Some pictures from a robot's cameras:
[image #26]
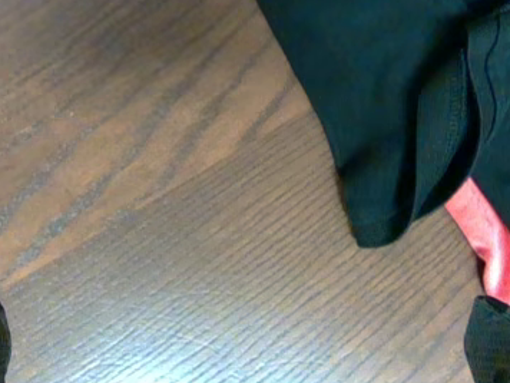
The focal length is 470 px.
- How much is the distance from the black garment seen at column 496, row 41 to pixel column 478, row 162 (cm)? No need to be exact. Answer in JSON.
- {"answer_cm": 6}
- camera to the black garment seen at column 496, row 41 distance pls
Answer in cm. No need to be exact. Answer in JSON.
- {"answer_cm": 24}
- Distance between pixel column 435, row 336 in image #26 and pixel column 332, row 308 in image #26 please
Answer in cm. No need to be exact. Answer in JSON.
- {"answer_cm": 6}
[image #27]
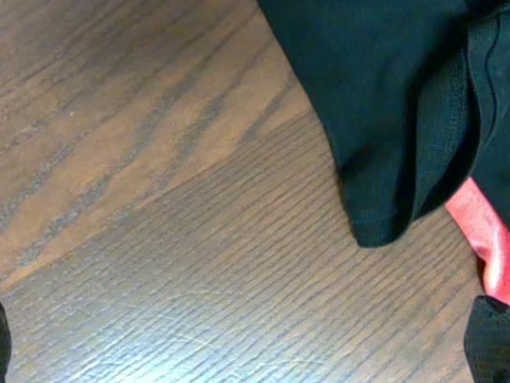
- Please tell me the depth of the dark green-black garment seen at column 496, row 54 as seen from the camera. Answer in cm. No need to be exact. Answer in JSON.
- {"answer_cm": 24}
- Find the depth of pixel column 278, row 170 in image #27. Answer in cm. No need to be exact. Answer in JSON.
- {"answer_cm": 25}
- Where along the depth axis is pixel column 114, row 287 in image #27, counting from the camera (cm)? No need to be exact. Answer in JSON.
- {"answer_cm": 24}
